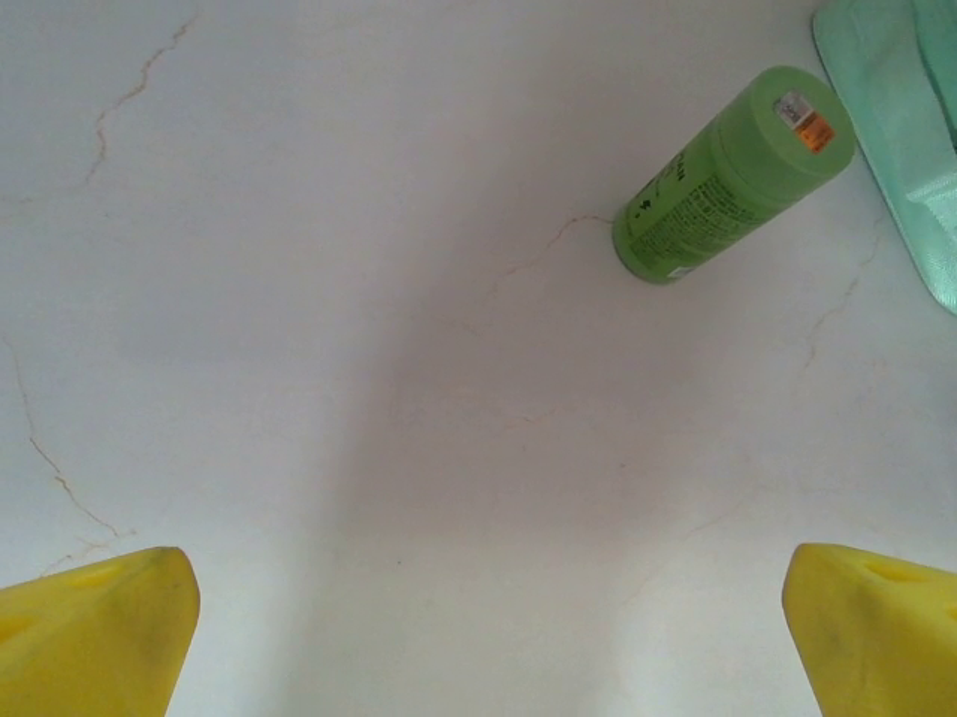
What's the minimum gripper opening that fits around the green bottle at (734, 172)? 0.046 m.
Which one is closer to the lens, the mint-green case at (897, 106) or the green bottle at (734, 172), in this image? The green bottle.
